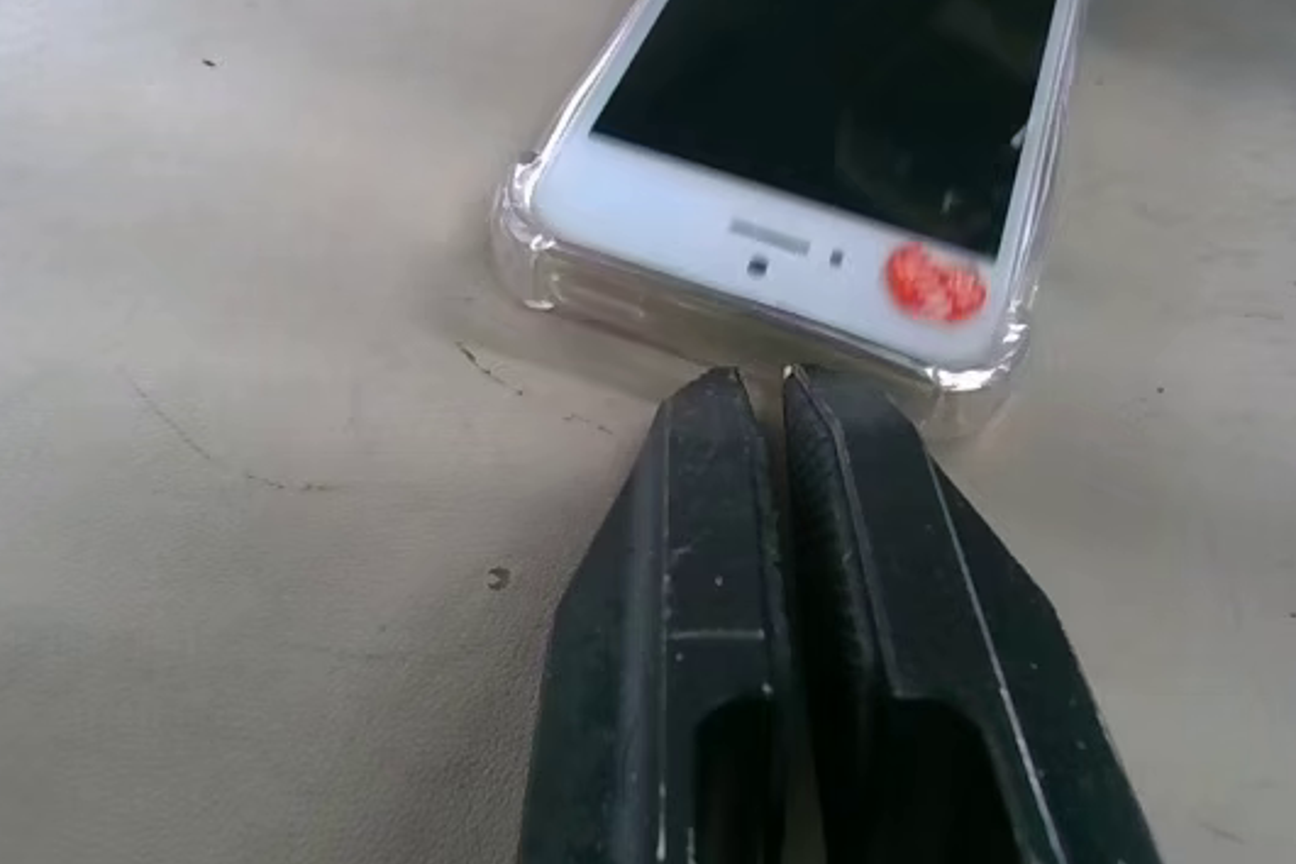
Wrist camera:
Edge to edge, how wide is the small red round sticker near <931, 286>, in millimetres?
11
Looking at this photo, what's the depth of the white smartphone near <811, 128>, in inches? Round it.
5
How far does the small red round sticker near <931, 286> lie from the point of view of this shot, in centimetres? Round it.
10
